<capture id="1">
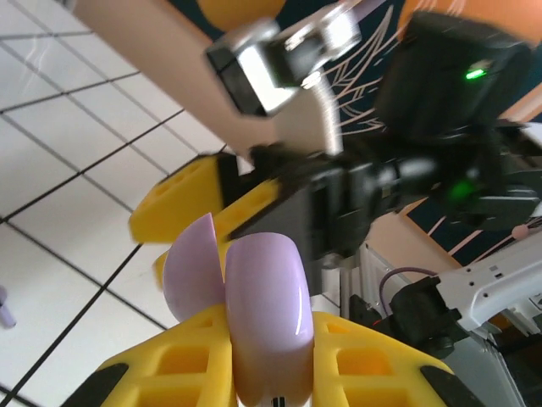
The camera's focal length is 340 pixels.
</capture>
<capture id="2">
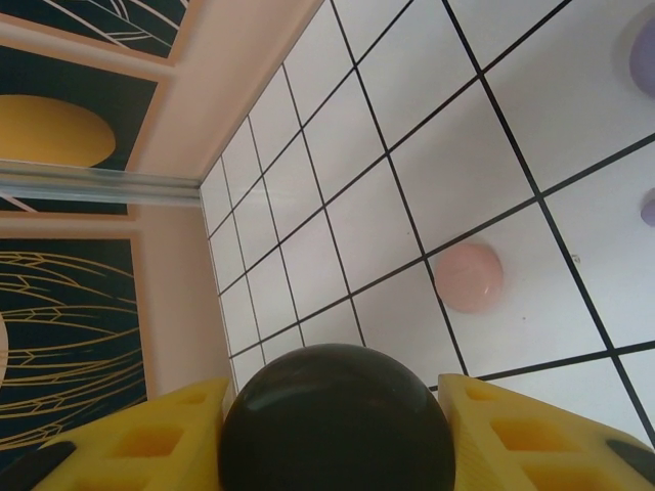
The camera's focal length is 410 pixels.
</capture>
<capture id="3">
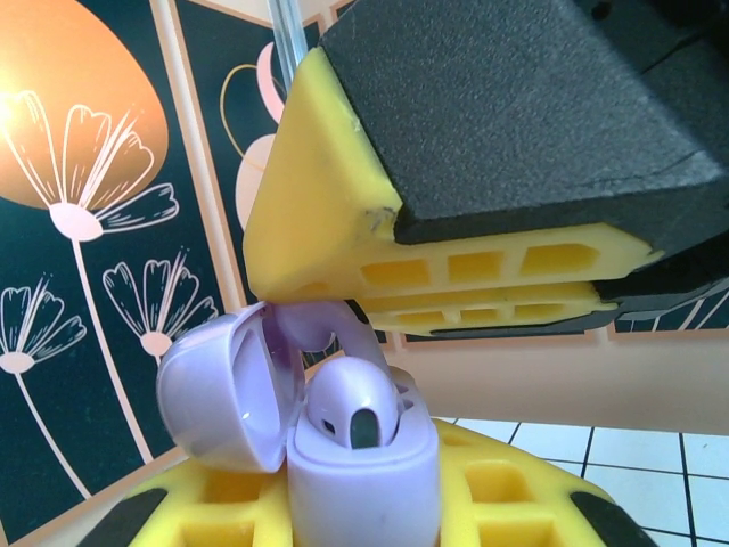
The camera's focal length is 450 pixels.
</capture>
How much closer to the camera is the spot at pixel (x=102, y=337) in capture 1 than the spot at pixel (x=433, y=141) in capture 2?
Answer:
0.045 meters
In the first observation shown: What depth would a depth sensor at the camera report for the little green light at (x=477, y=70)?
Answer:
About 0.169 meters
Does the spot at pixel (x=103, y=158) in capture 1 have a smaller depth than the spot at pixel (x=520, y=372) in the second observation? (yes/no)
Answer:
No
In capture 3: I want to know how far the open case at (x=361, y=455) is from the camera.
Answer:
About 0.059 meters
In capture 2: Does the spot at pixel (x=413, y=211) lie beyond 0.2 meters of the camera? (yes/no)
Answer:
Yes
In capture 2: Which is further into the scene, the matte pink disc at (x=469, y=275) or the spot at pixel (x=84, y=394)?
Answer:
The spot at pixel (x=84, y=394)
